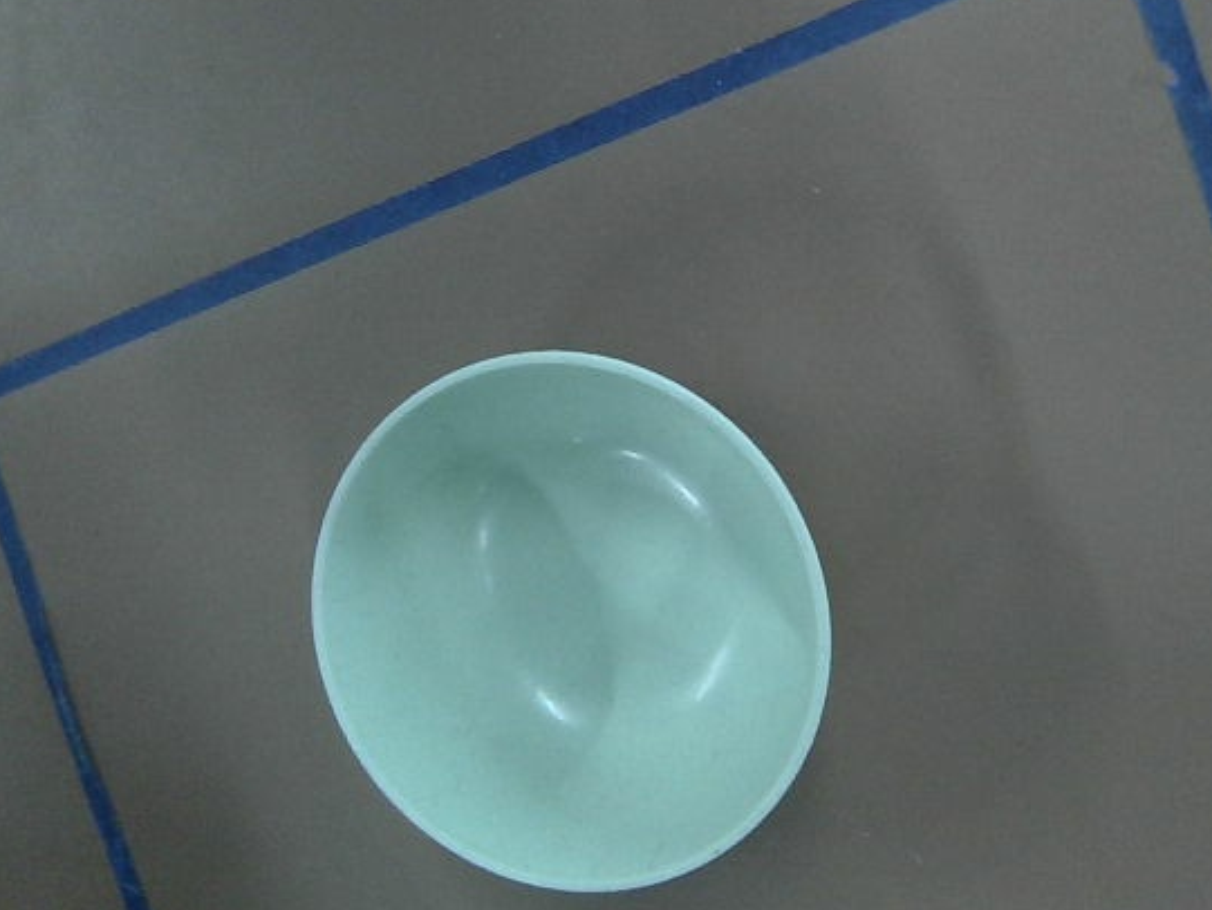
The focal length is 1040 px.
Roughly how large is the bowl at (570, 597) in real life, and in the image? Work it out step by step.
Physical size ≈ 13.6 cm
Opposite edges: (484, 361), (657, 882)
Size in pixels = sqrt((657 - 484)^2 + (882 - 361)^2) = 549 px
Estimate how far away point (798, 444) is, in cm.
29.7
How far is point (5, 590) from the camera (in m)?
0.363
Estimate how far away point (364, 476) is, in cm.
26.8
